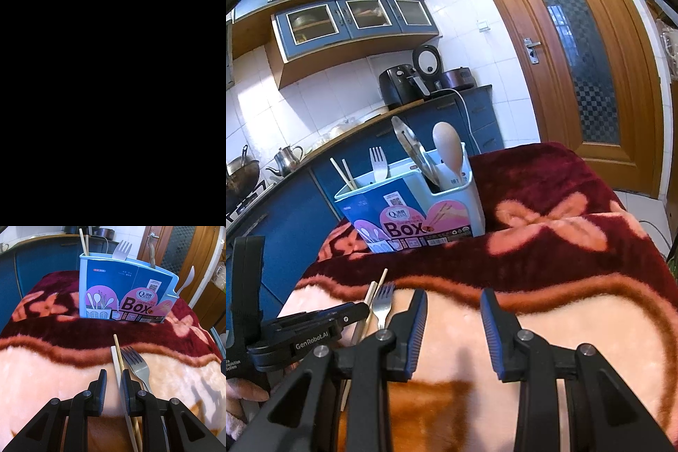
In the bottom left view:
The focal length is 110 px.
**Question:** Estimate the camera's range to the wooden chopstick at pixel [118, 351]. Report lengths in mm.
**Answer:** 148

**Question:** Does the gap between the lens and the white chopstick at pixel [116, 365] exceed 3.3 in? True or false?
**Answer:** True.

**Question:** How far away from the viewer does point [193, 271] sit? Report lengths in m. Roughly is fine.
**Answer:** 0.12

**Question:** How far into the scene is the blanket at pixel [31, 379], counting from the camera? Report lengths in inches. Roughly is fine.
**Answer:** 4

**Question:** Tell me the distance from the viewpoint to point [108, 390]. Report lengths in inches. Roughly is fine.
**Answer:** 5

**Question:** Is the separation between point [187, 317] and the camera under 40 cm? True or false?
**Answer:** True.

